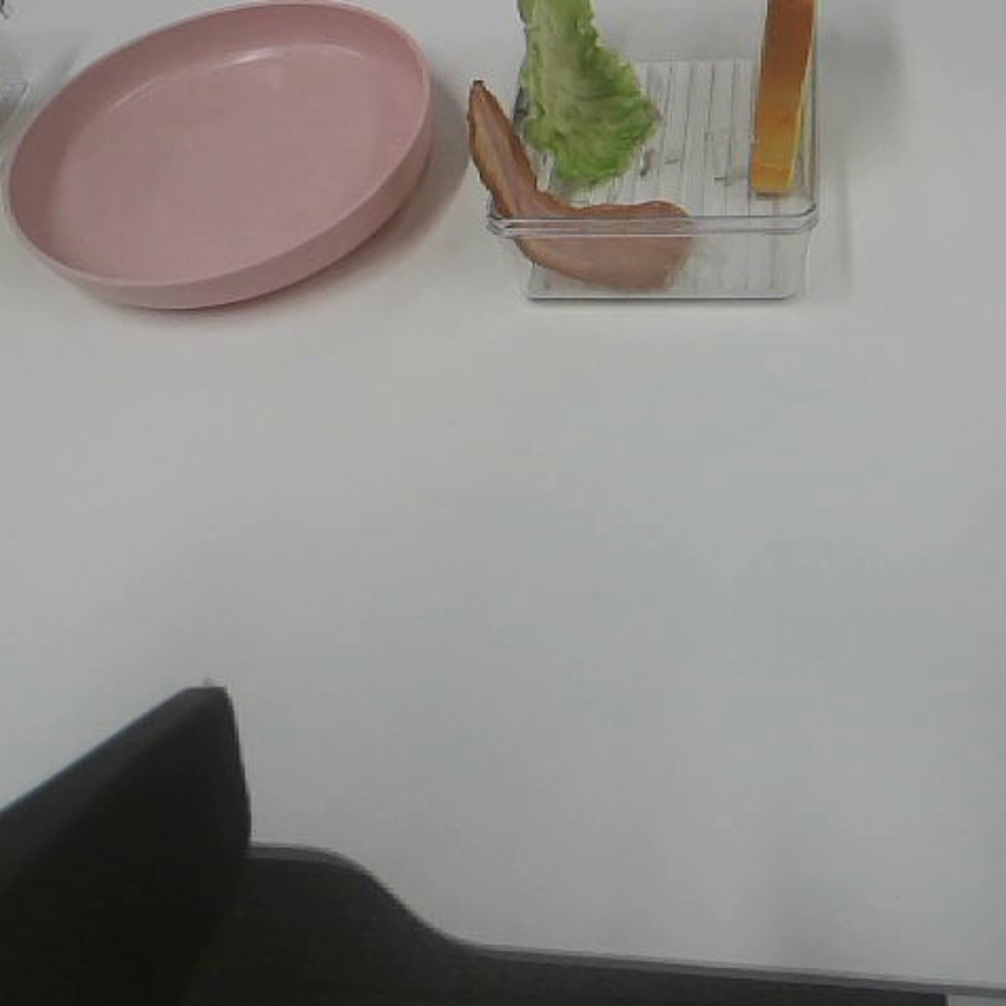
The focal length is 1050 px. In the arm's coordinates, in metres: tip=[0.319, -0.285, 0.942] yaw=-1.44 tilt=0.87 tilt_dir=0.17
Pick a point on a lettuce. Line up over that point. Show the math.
Lettuce: pixel (578, 96)
Where the gripper would land: (644, 937)
Gap right in the picture ≈ -0.024 m
Gap up in the picture ≈ 0.343 m
Picture right, in the arm's axes = (cos(yaw), sin(yaw)) = (cos(-1.44), sin(-1.44)) = (0.130, -0.991)
Picture up, in the arm's axes = (-sin(yaw), cos(yaw)) = (0.991, 0.130)
Move = gap right * picture right + gap up * picture up = -0.024 * (0.130, -0.991) + 0.343 * (0.991, 0.130) = (0.337, 0.068) m
New position = tip + move = (0.319, -0.285) + (0.337, 0.068) = (0.656, -0.217) m
Distance to move = sqrt(0.337^2 + 0.068^2) = 0.344 m
Lined up before moving (within 0.02 m)? 0.344 >= 0.02, so no
